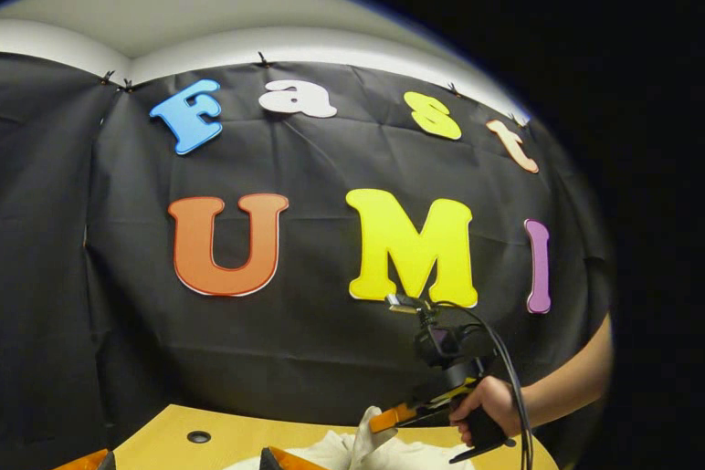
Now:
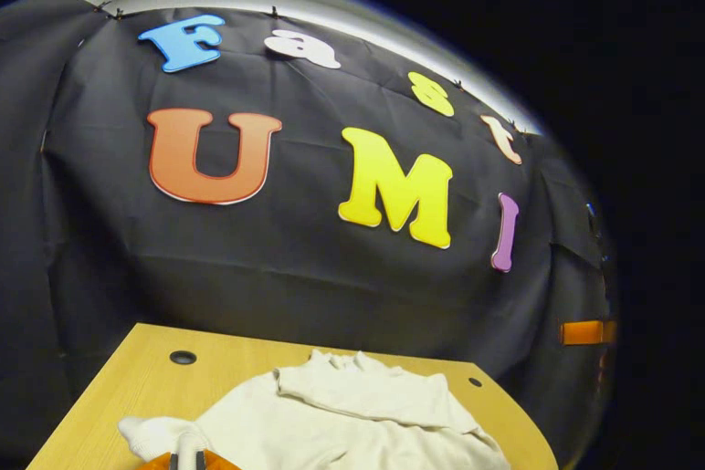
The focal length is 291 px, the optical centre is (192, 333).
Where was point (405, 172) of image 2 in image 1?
[418, 228]
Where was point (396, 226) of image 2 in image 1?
[414, 294]
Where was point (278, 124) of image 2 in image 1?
[284, 202]
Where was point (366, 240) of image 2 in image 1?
[381, 316]
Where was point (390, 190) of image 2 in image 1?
[403, 254]
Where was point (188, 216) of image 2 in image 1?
[210, 309]
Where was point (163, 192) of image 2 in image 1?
[187, 287]
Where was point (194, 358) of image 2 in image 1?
[208, 437]
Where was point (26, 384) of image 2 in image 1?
[74, 447]
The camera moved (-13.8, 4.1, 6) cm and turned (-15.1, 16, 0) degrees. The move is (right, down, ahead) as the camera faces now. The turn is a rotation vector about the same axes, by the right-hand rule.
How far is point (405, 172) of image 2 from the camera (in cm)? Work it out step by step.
In image 1: (418, 228)
Lens distortion: too large to triangulate
Depth by eye: about 44.8 cm
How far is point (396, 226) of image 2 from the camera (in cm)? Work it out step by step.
In image 1: (414, 294)
Lens distortion: too large to triangulate
Depth by eye: about 51.3 cm
